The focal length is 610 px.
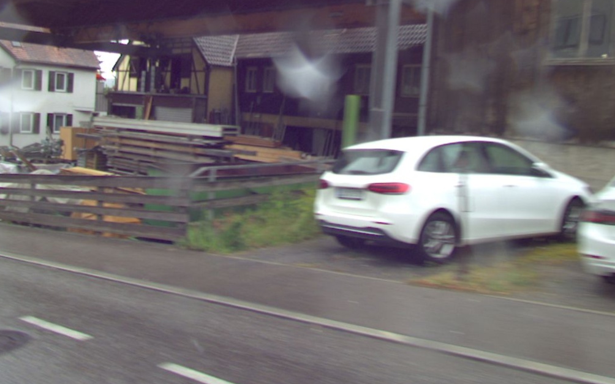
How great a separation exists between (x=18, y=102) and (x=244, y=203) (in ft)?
101

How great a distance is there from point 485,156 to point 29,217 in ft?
29.2

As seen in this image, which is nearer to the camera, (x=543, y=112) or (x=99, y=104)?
(x=543, y=112)

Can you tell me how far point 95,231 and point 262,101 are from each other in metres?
22.0

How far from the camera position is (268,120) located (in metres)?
31.0

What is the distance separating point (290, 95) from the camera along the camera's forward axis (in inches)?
1164

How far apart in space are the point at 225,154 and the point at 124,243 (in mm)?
3139

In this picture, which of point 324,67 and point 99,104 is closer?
point 324,67

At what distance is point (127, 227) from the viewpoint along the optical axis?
11396 mm

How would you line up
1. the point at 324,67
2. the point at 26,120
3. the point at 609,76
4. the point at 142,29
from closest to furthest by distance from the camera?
1. the point at 609,76
2. the point at 142,29
3. the point at 324,67
4. the point at 26,120

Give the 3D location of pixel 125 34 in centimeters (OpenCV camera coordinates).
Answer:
(-789, -663, 2546)

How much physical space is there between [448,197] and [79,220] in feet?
24.0

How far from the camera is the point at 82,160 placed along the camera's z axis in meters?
17.8

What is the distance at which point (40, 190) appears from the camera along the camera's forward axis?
12.1 metres

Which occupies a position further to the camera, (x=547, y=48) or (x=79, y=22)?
(x=79, y=22)

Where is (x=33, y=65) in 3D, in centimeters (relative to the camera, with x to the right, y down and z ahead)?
(-1659, -739, 3516)

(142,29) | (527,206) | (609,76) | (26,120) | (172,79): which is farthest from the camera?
(26,120)

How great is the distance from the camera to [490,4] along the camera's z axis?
11.7 metres

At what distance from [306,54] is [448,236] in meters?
21.5

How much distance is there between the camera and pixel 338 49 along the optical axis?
2644 cm

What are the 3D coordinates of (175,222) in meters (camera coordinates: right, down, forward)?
(-1.92, 0.43, 8.77)

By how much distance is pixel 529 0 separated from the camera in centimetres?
1131

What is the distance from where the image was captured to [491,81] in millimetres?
11807
